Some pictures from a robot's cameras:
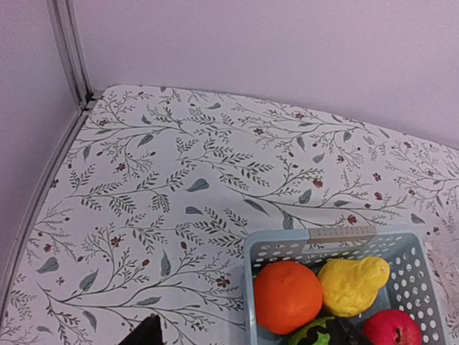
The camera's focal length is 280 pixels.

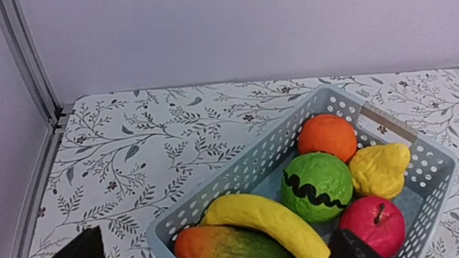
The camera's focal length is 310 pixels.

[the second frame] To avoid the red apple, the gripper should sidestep left.
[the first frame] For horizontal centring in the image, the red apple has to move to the left.
